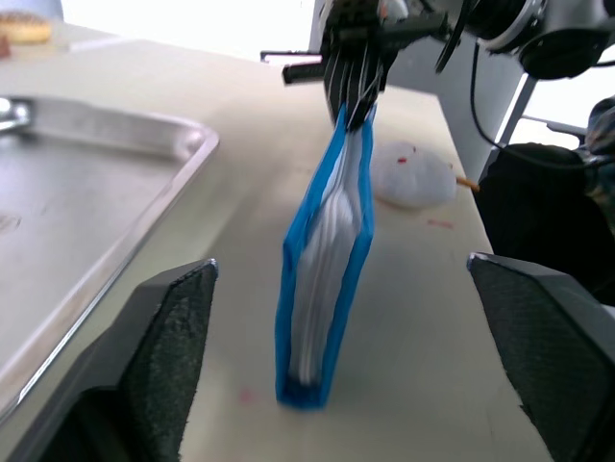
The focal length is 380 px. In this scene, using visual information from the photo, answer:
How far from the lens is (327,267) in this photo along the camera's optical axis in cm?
14.3

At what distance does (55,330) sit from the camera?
6.37 inches

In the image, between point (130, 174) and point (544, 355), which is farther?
point (130, 174)

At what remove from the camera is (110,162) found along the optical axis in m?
0.313

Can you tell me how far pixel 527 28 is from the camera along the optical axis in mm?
341

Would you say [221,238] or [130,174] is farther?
[130,174]

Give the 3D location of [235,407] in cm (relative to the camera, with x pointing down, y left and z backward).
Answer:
(7.2, 2.9, -15.3)

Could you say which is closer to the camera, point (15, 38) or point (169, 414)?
point (169, 414)

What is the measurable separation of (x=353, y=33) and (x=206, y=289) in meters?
0.219

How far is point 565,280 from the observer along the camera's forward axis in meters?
0.074

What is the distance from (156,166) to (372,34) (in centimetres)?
19.6

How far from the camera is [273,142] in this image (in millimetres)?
383

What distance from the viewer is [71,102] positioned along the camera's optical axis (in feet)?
1.098

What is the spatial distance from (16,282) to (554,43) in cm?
44.2

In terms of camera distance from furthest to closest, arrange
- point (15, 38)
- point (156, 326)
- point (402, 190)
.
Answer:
point (15, 38) → point (402, 190) → point (156, 326)

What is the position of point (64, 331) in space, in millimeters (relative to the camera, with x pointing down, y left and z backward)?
(44, 105, -164)

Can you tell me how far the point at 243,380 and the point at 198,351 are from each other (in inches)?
3.36

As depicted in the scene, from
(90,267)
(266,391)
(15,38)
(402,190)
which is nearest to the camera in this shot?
(266,391)

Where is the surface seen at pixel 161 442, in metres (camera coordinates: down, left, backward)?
(0.037, 0.025, -0.066)

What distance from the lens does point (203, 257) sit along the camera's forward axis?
0.223 meters

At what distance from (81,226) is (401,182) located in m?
0.222

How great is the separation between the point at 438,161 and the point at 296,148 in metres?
0.143

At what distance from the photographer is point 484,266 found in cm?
9.5
